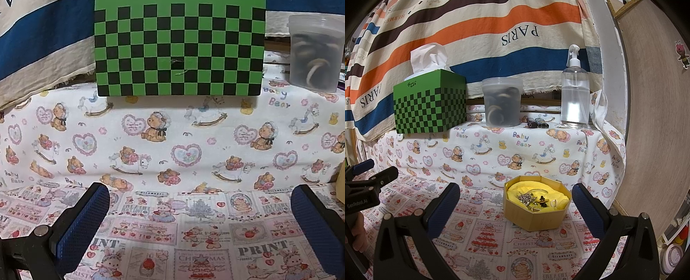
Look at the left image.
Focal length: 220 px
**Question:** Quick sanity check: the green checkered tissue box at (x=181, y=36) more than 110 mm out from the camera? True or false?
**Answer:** True.

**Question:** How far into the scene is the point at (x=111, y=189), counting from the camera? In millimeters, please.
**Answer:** 291 mm.

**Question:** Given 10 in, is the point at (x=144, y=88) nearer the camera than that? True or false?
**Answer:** True.

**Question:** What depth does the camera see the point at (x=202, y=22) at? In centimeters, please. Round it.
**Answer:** 18 cm.

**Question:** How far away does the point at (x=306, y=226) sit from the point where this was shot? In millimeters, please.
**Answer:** 74 mm.

